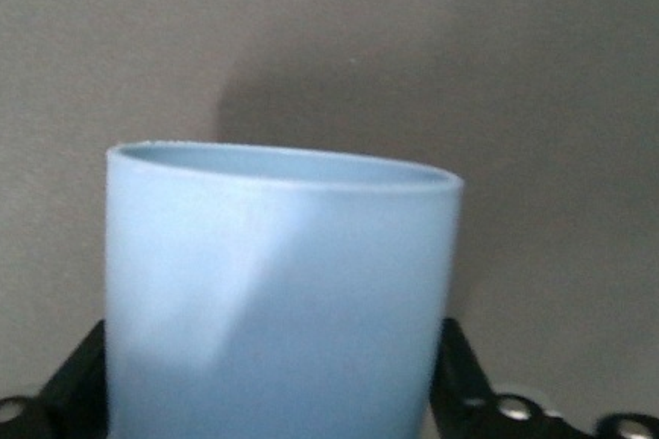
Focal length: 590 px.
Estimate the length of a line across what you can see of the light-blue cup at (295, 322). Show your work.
Actual size ≈ 6.7 cm
Endpoints: (107, 322), (439, 322)
Size in the image = 439 - 107 = 332 px
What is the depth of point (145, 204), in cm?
10.4
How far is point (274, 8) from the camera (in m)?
0.176
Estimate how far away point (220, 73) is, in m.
0.178
